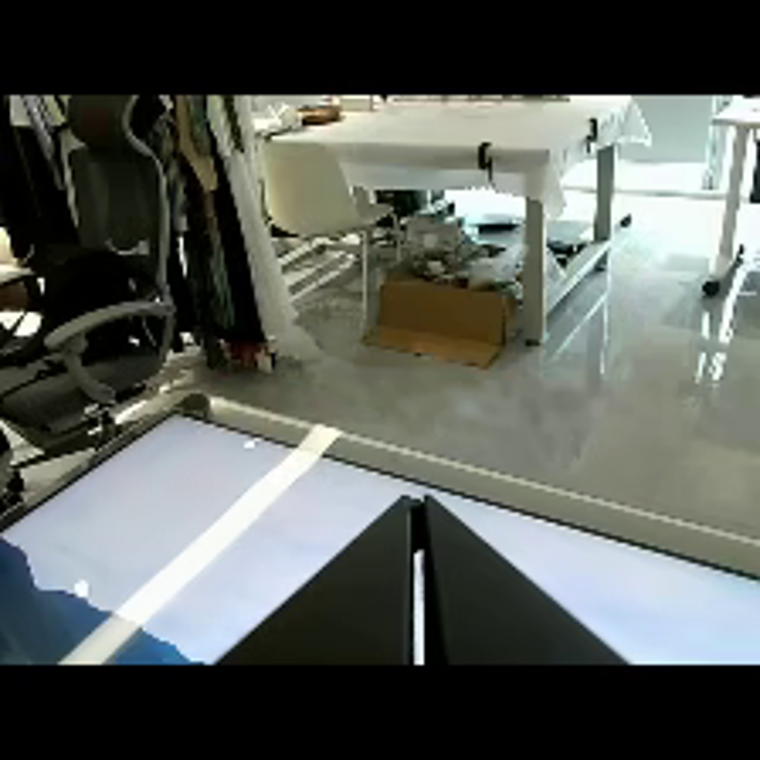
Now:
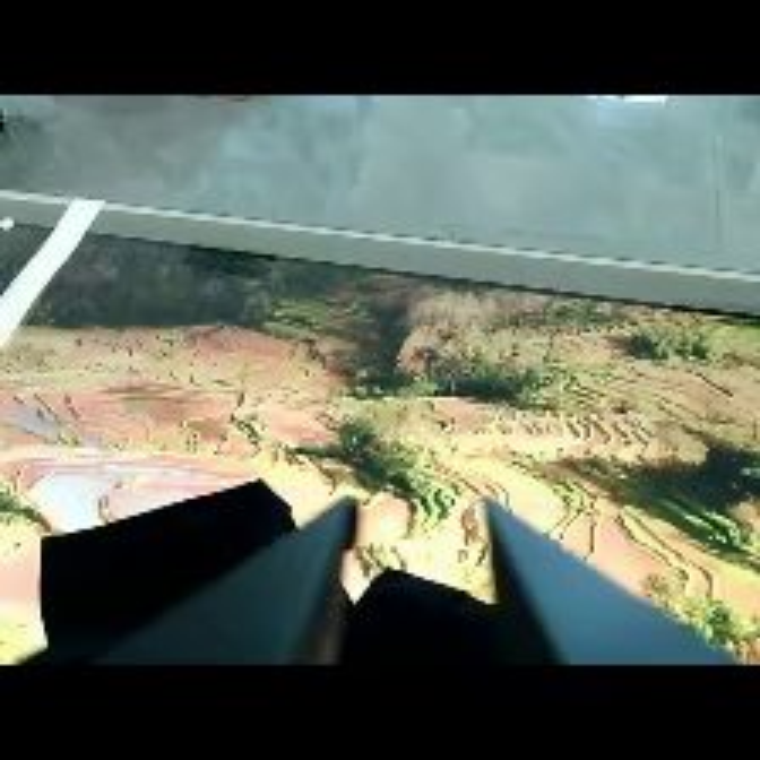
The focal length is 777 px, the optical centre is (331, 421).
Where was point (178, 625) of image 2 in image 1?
on the gripper
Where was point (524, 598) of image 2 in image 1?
on the gripper
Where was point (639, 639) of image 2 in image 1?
on the gripper
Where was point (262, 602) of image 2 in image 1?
on the gripper
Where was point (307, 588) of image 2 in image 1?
on the gripper
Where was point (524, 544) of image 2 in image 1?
on the gripper
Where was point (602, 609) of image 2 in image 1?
on the gripper
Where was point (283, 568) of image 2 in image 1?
on the gripper
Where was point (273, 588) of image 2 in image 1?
on the gripper
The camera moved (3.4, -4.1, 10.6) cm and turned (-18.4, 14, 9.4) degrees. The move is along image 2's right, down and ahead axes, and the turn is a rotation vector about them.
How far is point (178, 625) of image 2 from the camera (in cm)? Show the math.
In image 1: it moves with the camera, so can't triangulate
Depth by eye ≈ 10.7 cm
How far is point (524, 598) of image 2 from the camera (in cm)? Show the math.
In image 1: it moves with the camera, so can't triangulate
Depth by eye ≈ 13.1 cm
